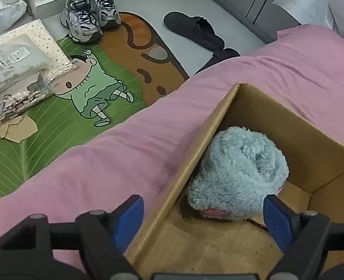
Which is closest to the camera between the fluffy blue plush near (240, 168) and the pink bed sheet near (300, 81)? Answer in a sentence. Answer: Of the fluffy blue plush near (240, 168) and the pink bed sheet near (300, 81), the one in front from the camera's view is the fluffy blue plush.
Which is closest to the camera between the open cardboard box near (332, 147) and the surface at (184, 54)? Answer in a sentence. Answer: Of the open cardboard box near (332, 147) and the surface at (184, 54), the one in front from the camera's view is the open cardboard box near (332, 147).
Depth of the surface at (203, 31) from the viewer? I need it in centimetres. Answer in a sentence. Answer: The surface at (203, 31) appears at a camera distance of 109.6 centimetres.
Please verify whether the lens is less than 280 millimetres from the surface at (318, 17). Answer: No.
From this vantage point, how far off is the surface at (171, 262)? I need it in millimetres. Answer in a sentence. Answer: The surface at (171, 262) lies at roughly 237 millimetres from the camera.
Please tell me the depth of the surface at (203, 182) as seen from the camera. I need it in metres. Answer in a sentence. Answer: The surface at (203, 182) lies at roughly 0.228 metres from the camera.
